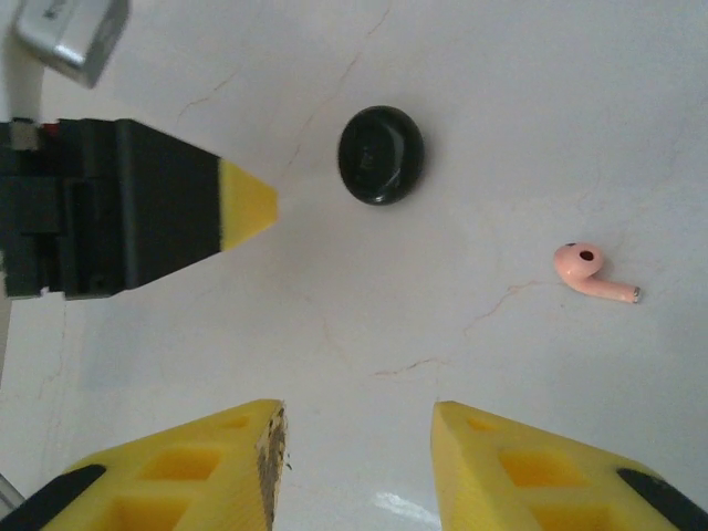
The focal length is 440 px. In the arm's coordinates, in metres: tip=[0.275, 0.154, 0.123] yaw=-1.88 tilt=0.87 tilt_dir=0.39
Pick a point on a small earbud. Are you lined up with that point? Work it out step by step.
Small earbud: pixel (576, 260)
Where the gripper would land if it went straight down: (517, 380)
Error right in the picture ≈ 0.028 m
Error up in the picture ≈ 0.046 m
Picture right, in the arm's axes = (cos(yaw), sin(yaw)) = (cos(-1.88), sin(-1.88)) = (-0.304, -0.953)
Picture up, in the arm's axes = (-sin(yaw), cos(yaw)) = (0.953, -0.304)
Move = error right * picture right + error up * picture up = 0.028 * (-0.304, -0.953) + 0.046 * (0.953, -0.304) = (0.035, -0.041) m
Goal = tip + move = (0.275, 0.154) + (0.035, -0.041) = (0.310, 0.113) m
Length of the move = sqrt(0.035^2 + (-0.041)^2) = 0.054 m
Lined up (within 0.02 m)? 0.054 >= 0.02, so no
